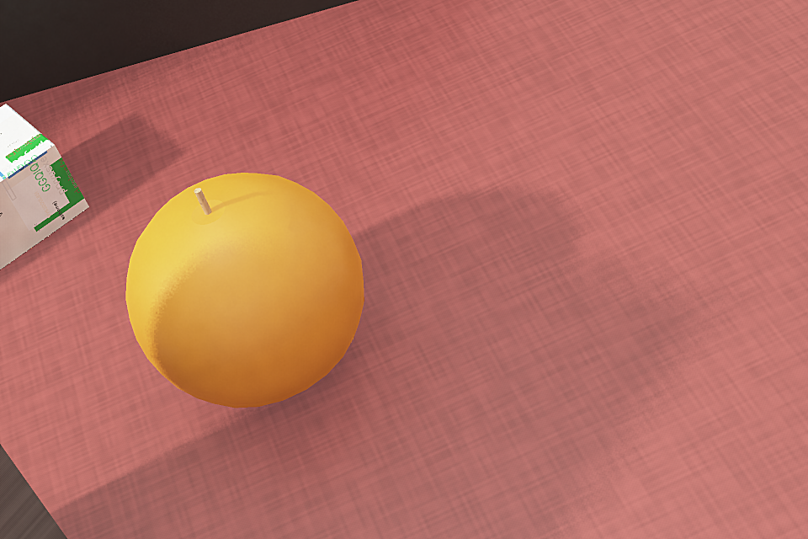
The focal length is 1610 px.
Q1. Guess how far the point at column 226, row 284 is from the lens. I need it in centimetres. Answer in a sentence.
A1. From the look of it, the point at column 226, row 284 is 52.8cm from the camera.

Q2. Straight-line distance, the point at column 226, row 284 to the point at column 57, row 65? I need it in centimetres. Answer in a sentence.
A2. distance from the point at column 226, row 284 to the point at column 57, row 65 is roughly 26.8cm

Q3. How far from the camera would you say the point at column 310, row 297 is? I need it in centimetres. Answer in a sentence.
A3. The point at column 310, row 297 sits 53.6cm from the camera.

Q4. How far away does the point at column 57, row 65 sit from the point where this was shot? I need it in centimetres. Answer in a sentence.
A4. Relative to the camera, the point at column 57, row 65 sits at a depth of 75.4cm.

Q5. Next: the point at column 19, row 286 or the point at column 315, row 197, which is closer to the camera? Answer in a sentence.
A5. Of the point at column 19, row 286 and the point at column 315, row 197, the shallower in depth is the point at column 315, row 197.

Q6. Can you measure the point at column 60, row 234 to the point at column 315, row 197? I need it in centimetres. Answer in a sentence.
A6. The straight-line distance between the point at column 60, row 234 and the point at column 315, row 197 is 16.8cm.

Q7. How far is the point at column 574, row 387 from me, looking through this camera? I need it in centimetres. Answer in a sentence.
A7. In this image, the depth of the point at column 574, row 387 is roughly 54.8cm.

